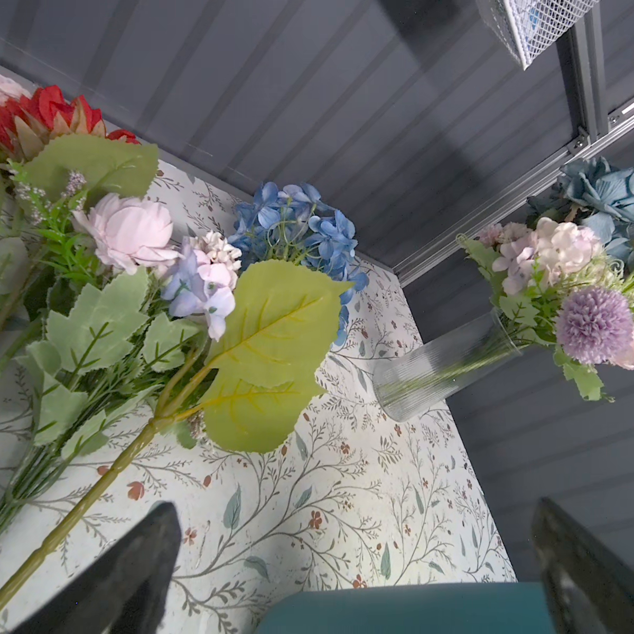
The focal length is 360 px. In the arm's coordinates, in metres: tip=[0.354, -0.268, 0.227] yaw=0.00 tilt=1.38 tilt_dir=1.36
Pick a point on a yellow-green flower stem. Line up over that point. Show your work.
Yellow-green flower stem: at (165, 417)
Going straight down, the gripper lands at: (64, 631)
Offset right in the image ≈ -0.009 m (measured in the arm's xy plane; from this camera angle, the point appears right of the landing spot)
Offset up in the image ≈ 0.095 m
Image right, in the arm's axes = (cos(yaw), sin(yaw)) = (cos(0.00), sin(0.00)) = (1.000, 0.000)
Image up, in the arm's axes = (-sin(yaw), cos(yaw)) = (0.000, 1.000)
Move = offset right × image right + offset up × image up = -0.009 × (1.000, 0.000) + 0.095 × (0.000, 1.000) = (-0.009, 0.095) m
New position = tip + move = (0.354, -0.268) + (-0.009, 0.095) = (0.345, -0.173) m
Length of the move = √((-0.009)² + 0.095²) = 0.095 m
Lined up before moving (within 0.02 m)? 0.095 ≥ 0.02, so no
